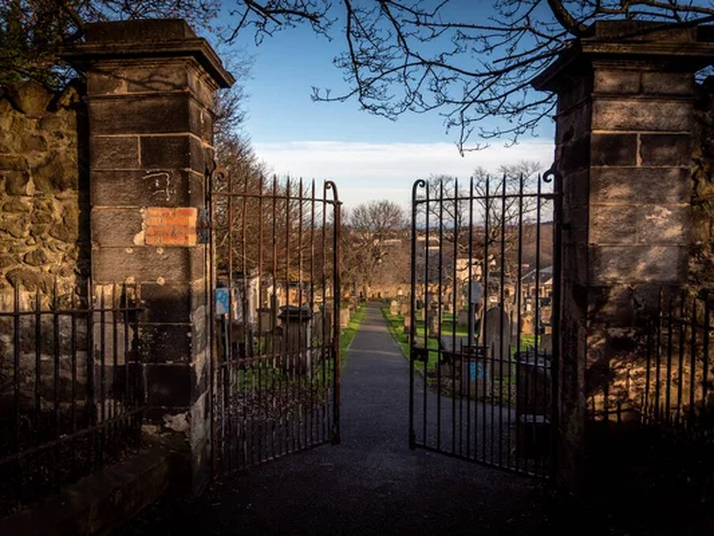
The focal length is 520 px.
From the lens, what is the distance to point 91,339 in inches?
151

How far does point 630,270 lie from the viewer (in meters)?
3.91

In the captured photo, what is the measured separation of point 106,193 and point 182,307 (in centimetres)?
105

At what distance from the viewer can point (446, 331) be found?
21.9m

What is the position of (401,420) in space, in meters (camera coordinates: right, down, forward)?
(0.62, 2.14, 7.38)

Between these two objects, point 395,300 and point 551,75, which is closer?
point 551,75

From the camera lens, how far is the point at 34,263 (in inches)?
167

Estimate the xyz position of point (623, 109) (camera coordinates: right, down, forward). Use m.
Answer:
(1.98, -1.18, 3.87)

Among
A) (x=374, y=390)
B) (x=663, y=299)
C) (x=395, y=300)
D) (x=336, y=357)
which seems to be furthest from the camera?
(x=395, y=300)

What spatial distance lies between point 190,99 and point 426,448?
390 centimetres

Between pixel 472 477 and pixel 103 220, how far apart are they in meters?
3.93

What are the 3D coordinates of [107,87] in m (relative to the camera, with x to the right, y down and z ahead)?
(-1.91, -1.38, 4.05)

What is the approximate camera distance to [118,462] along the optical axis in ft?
12.7

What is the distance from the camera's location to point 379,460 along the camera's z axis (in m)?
5.46

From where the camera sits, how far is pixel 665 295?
3.93 meters

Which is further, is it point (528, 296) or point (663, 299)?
point (528, 296)

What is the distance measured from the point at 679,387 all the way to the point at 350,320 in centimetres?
2234

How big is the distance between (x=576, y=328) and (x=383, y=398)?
5.26 m

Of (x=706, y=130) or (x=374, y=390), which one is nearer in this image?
(x=706, y=130)

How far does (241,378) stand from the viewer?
34.7ft

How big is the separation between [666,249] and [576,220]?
671mm

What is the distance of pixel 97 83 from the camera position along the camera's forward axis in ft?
13.3

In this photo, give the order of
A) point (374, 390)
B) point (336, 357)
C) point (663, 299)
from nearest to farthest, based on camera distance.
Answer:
point (663, 299) → point (336, 357) → point (374, 390)
